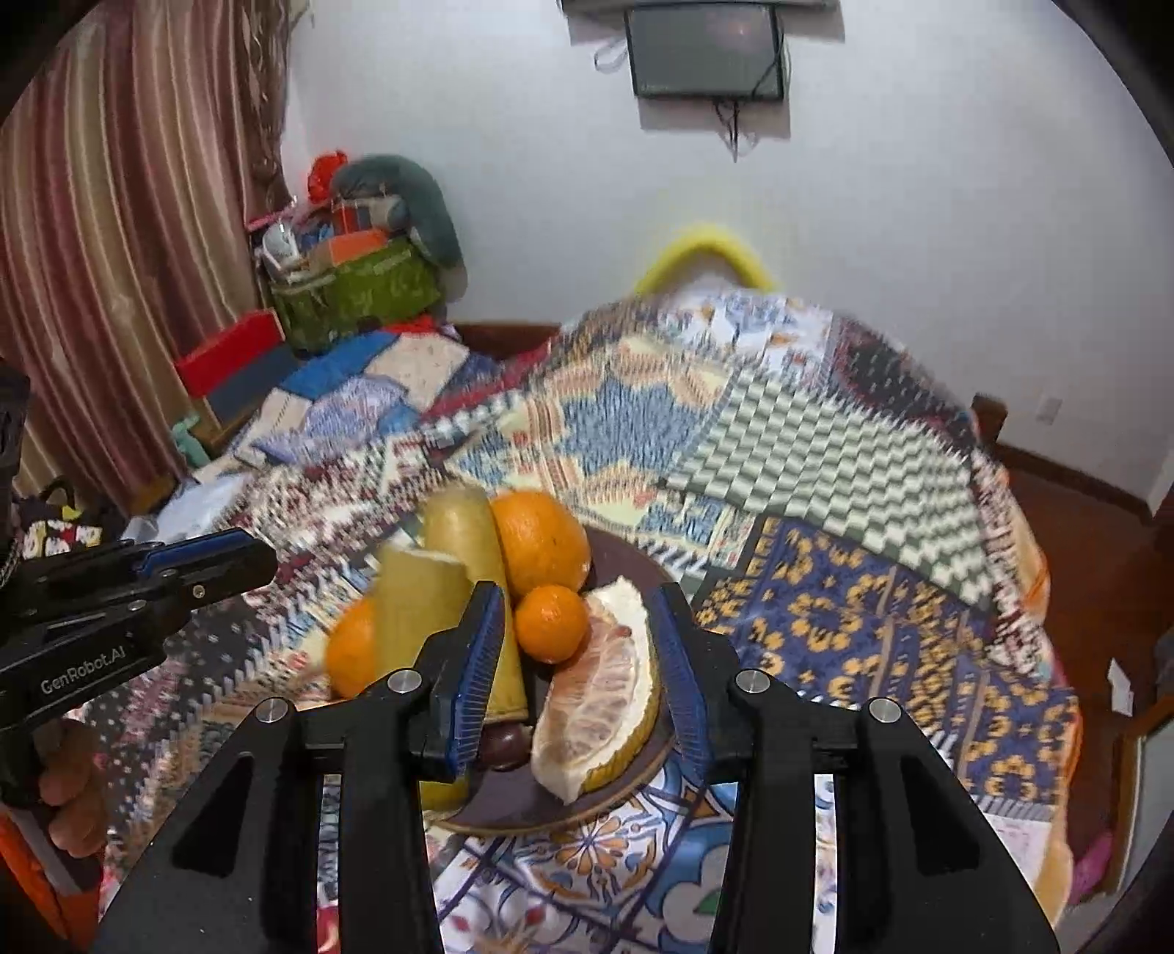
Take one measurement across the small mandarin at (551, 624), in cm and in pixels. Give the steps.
Real size ≈ 3.7 cm
Opposite edges: (551, 584), (551, 665)
Size in pixels = 665 - 584 = 81 px
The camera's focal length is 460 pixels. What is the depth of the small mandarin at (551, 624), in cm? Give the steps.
Depth = focal length * real size / size in pixels = 460 * 3.7 / 81 = 21.0 cm
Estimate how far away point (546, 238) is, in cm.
131.9
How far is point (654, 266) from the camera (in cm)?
123.6
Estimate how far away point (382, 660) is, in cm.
14.7
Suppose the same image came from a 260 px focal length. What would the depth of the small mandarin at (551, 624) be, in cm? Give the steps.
Depth = focal length * real size / size in pixels = 260 * 3.7 / 81 = 11.9 cm
